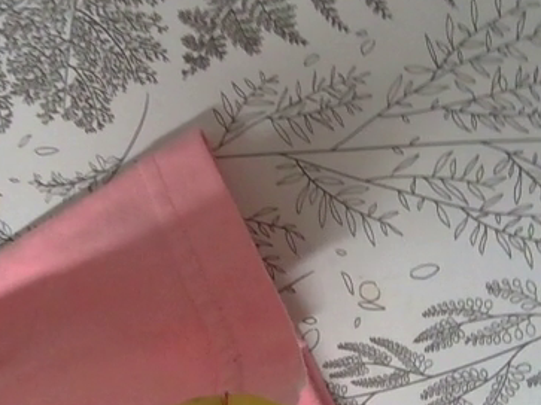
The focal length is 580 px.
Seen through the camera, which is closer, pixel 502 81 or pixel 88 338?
pixel 502 81

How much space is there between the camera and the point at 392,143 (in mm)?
174

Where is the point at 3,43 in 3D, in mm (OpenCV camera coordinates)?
(-96, -57, 201)

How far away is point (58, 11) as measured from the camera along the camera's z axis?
197mm

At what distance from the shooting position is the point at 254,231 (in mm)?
181

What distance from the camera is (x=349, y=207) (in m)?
0.176

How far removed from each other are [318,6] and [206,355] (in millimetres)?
113

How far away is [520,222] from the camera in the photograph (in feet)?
0.549

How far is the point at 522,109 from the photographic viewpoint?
0.168 metres

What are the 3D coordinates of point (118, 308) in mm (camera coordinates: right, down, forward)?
(-50, 35, 187)

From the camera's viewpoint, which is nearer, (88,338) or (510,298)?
(510,298)

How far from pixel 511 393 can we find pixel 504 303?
2.5 centimetres

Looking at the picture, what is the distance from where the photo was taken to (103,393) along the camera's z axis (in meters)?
0.188

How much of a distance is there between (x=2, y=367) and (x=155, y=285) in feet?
0.215

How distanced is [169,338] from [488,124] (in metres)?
0.115

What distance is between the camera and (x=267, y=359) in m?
0.178

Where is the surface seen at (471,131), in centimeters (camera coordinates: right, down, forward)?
(5.7, -2.0, 17.1)

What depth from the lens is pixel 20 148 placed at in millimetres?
198

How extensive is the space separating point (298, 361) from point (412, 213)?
0.055 metres

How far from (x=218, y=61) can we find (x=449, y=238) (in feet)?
0.290
